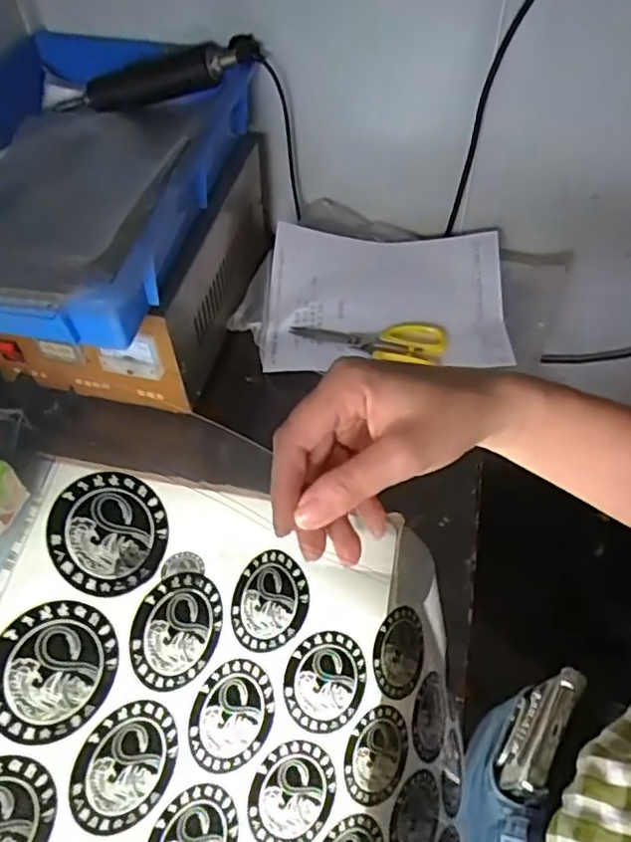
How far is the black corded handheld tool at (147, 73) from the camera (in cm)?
68.3
